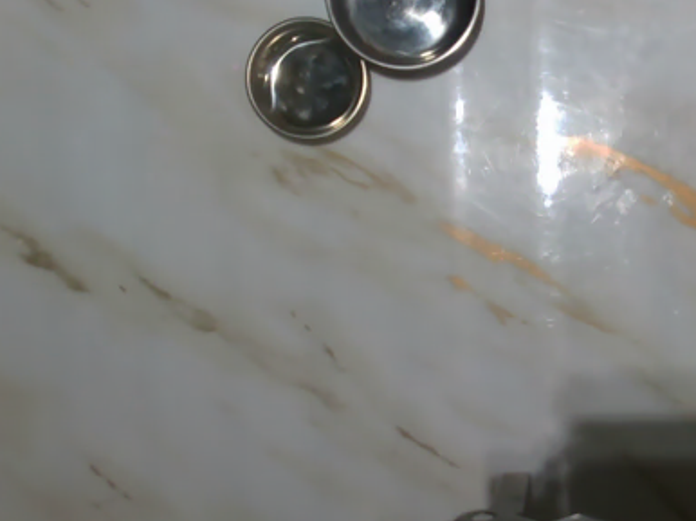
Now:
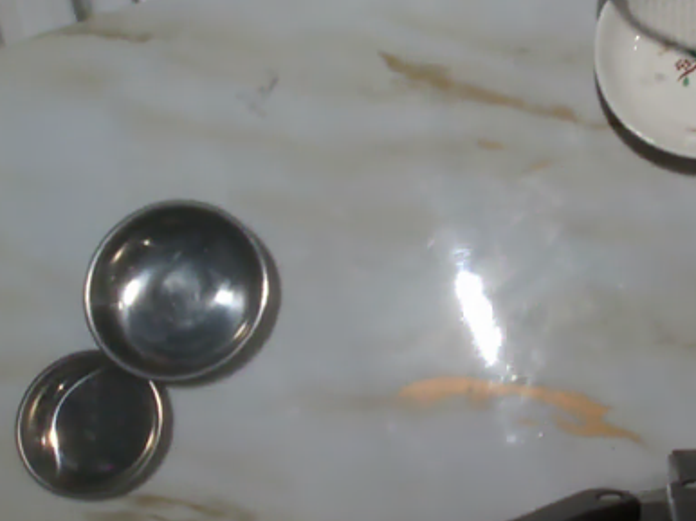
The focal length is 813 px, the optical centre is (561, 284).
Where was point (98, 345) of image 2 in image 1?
[328, 15]
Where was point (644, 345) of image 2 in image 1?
out of view
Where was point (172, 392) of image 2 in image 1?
[374, 75]
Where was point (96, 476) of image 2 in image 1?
[296, 122]
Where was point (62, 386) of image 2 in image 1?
[292, 40]
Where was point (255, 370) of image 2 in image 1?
[444, 82]
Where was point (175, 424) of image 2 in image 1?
[370, 103]
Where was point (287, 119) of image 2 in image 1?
out of view
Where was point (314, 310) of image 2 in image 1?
[504, 48]
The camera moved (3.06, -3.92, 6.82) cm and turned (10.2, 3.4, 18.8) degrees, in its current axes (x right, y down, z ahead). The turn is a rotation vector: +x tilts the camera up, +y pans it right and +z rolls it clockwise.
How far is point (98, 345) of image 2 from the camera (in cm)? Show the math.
Same point in image 1: (328, 15)
Lens distortion: small
Without the rotation = (328, 15) rotated by (-10.2, -3.4, -18.8) degrees = (234, 256)
Shift in x = 234 - 98 = 136 px
Pixels from centre = 234 - 561 = -327 px
Depth = (focal length * move right - pixels from centre * move ahead) / shift = (813 * 3.06 - (-327) * 6.82) / 136 = (2487.78 - (-2230.14)) / 136 = 4717.92 / 136 = 34.7 cm
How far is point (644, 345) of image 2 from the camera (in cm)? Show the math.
Same point in image 1: out of view, so can't triangulate
Depth: about 36.9 cm
